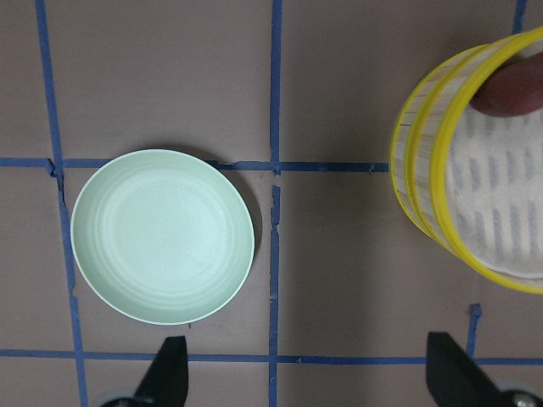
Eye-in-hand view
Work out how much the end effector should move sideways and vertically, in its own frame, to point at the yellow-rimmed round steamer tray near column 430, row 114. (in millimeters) right 124 mm and up 116 mm
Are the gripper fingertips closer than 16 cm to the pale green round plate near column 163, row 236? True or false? false
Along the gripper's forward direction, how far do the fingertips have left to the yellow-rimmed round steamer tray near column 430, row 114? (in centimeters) 20.3 cm
